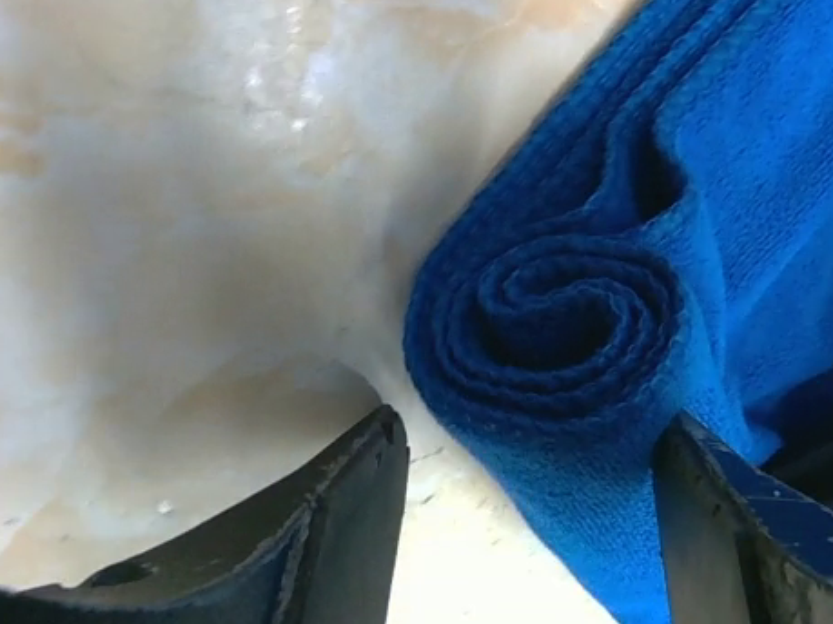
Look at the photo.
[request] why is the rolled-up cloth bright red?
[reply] it isn't red, the rolled-up cloth is blue.
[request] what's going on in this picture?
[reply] a rolled and folded blue cloth lies on a shiny cream and tan surface, with two dark gripper fingers reaching in from the bottom.
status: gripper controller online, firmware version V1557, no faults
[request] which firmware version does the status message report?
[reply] V1557
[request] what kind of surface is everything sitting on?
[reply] a glossy, marbled cream surface with tan patches.
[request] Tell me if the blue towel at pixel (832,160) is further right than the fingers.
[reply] yep
